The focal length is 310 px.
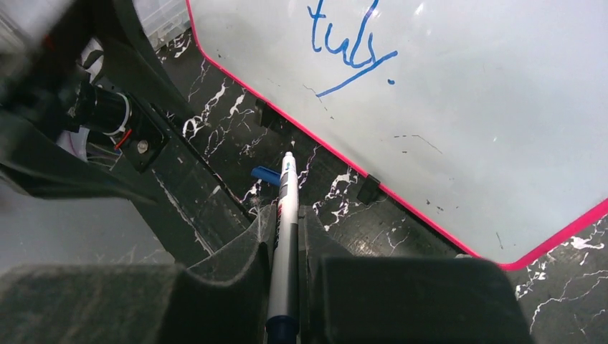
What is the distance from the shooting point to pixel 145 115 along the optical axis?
1.491ft

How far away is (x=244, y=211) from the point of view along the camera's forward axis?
0.378 m

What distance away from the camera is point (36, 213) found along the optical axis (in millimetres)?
541

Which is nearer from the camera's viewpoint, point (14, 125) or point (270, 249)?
point (270, 249)

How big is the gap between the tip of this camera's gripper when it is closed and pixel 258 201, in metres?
0.225

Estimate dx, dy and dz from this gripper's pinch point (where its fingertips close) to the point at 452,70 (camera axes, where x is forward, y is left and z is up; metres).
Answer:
(0.029, -0.093, 0.078)

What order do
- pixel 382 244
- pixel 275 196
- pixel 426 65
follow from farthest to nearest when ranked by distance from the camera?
1. pixel 275 196
2. pixel 382 244
3. pixel 426 65

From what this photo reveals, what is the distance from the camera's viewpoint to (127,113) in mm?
451

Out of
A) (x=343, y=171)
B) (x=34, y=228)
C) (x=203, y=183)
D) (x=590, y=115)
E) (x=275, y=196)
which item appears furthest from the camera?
(x=34, y=228)

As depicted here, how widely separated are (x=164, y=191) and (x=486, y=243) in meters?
0.386

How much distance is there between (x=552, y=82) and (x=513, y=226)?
0.100m

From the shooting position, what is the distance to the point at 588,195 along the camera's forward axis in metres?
0.162

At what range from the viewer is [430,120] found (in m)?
0.208

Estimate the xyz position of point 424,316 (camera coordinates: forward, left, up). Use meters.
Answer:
(0.030, -0.012, -0.014)

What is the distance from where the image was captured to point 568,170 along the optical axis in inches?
6.42

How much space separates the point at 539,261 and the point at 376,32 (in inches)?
9.11

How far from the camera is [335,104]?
269mm

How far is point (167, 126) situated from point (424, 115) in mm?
365

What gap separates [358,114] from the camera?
10.04 inches

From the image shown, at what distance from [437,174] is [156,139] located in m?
0.378

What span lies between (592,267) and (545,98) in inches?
7.18

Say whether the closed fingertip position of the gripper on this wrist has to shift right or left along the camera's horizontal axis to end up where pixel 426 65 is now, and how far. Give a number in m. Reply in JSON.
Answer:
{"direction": "right", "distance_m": 0.082}

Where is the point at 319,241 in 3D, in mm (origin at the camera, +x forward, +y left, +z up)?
(96, -5, -20)

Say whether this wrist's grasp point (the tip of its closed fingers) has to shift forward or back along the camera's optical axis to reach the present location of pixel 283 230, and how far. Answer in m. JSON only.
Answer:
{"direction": "back", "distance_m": 0.037}

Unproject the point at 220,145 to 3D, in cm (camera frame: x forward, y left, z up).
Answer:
(40.0, 10.8, 3.9)

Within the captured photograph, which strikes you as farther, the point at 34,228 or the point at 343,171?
the point at 34,228

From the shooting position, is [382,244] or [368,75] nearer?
[368,75]
